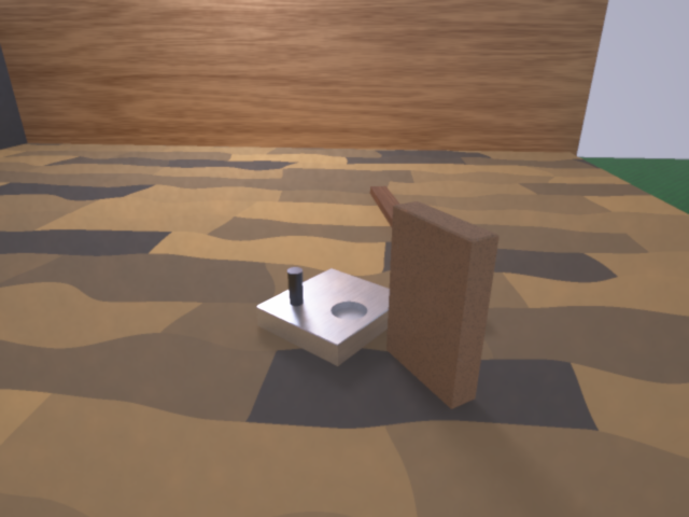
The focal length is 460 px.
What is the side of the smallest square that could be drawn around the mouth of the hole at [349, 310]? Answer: 2 centimeters.
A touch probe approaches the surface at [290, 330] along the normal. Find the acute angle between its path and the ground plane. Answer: 1 degree.
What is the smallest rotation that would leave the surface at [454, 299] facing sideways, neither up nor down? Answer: 0 degrees.
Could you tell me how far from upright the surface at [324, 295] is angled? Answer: 90 degrees.
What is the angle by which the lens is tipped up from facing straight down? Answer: 66 degrees.
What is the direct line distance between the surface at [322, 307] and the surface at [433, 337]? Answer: 8 centimeters.
